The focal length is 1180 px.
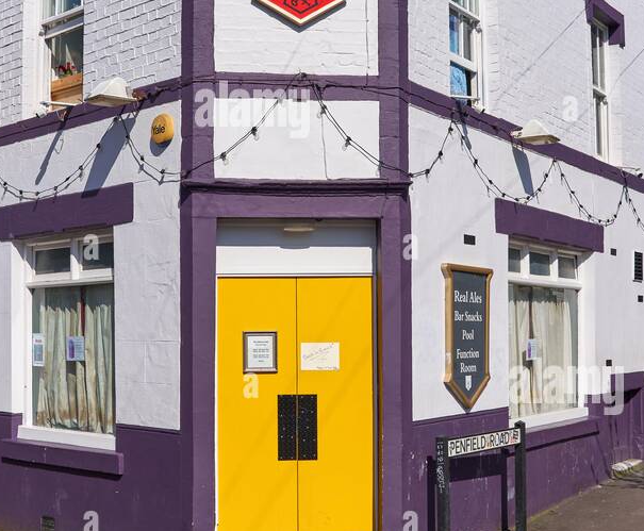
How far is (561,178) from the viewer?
1383 cm

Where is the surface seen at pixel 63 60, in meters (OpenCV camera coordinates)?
(-2.62, -2.07, 11.72)

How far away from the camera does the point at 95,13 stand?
1107cm

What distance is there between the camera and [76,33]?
1155cm

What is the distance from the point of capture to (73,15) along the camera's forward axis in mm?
11458

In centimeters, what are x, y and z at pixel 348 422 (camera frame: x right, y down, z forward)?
(22, 131, 1006)

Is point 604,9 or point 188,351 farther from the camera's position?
point 604,9

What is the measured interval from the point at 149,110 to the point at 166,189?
30.7 inches

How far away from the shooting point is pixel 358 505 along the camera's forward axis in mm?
10056

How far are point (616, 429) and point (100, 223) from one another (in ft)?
26.3

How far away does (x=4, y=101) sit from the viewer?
12143 mm

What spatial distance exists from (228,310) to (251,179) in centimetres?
111

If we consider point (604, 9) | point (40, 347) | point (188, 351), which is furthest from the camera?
point (604, 9)

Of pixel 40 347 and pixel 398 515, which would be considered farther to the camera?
pixel 40 347

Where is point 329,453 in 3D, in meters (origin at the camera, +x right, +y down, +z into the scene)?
(0.05, 1.55, 10.02)

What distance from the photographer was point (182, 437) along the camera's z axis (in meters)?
9.75

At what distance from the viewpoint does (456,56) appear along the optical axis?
11703 millimetres

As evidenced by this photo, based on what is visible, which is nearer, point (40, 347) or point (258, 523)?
point (258, 523)

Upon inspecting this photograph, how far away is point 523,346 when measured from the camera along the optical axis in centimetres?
1316

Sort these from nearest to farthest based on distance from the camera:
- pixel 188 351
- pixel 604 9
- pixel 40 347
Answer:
1. pixel 188 351
2. pixel 40 347
3. pixel 604 9

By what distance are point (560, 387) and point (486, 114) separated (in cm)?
386

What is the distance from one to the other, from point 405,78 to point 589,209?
5295 millimetres

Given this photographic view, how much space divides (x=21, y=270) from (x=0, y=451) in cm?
180
